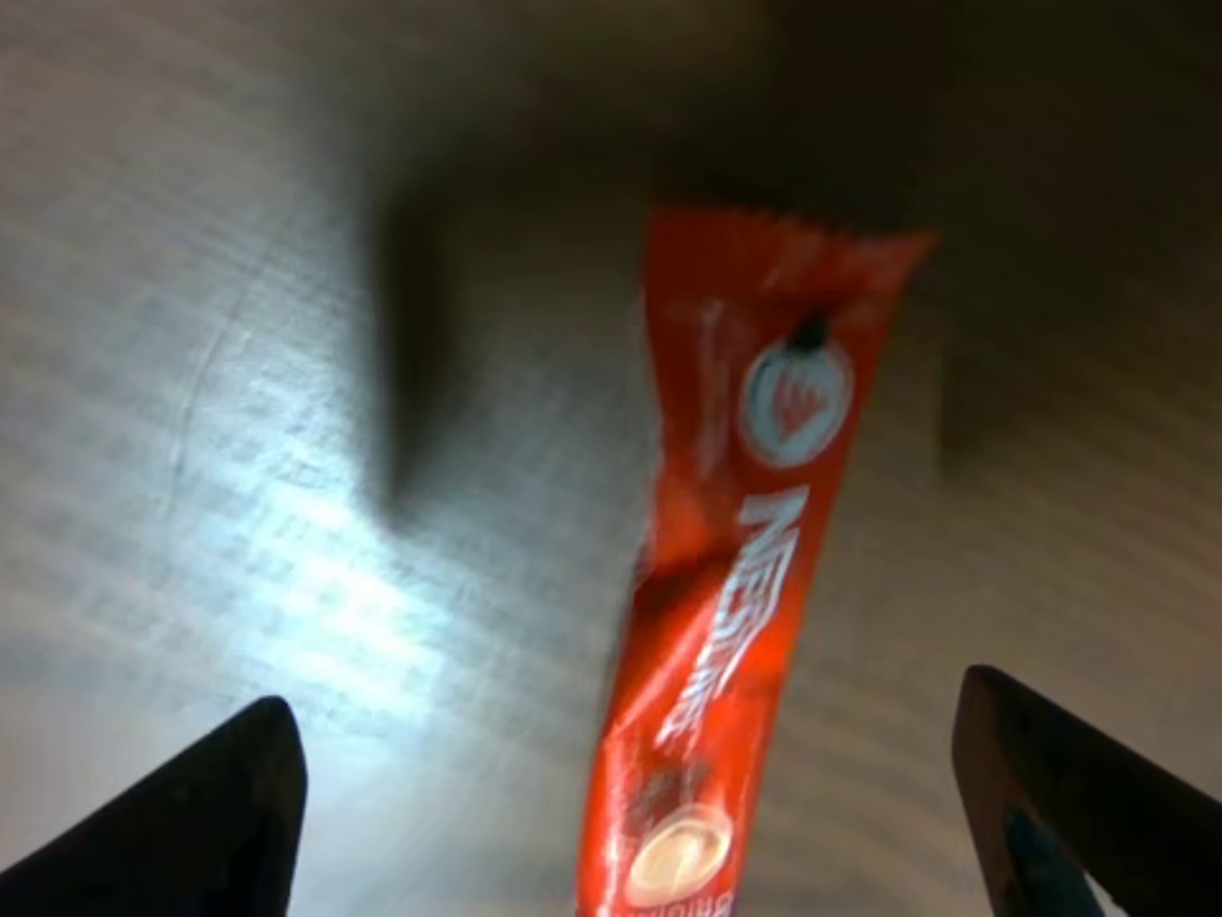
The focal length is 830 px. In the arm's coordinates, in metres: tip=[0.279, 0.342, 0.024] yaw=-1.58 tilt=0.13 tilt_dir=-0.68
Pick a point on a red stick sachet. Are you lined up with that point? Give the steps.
Red stick sachet: pixel (731, 561)
Where the gripper would land: (591, 613)
Gap right in the image ≈ 0.018 m
Gap up in the image ≈ 0.015 m
Image right, in the arm's axes = (cos(yaw), sin(yaw)) = (cos(-1.58), sin(-1.58)) = (-0.009, -1.000)
Image up, in the arm's axes = (-sin(yaw), cos(yaw)) = (1.000, -0.009)
Move = gap right · image right + gap up · image up = 0.018 · (-0.009, -1.000) + 0.015 · (1.000, -0.009) = (0.015, -0.018) m
Goal = tip + move = (0.279, 0.342) + (0.015, -0.018) = (0.294, 0.324) m
Length of the move = √(0.015² + (-0.018)²) = 0.023 m
Lined up (within 0.02 m)? 0.023 ≥ 0.02, so no
